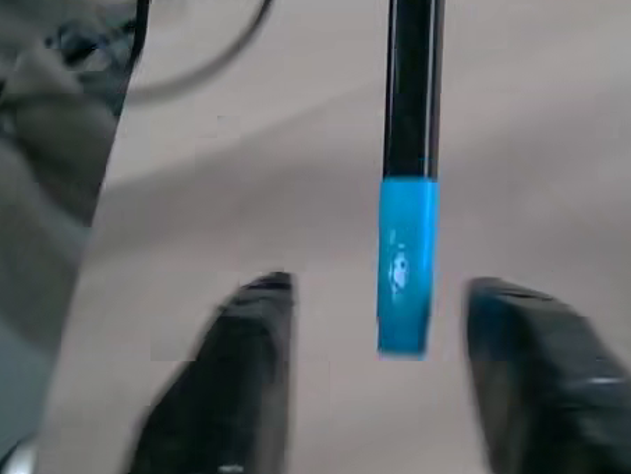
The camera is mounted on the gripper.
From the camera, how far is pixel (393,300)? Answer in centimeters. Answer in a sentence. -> The distance between the lens and pixel (393,300) is 9.0 centimeters.
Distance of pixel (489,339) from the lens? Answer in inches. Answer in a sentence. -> The distance between the lens and pixel (489,339) is 3.2 inches.
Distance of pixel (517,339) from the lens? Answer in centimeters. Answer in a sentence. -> Looking through the camera, pixel (517,339) is about 7.2 centimeters away.
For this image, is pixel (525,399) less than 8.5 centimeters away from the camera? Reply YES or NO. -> YES
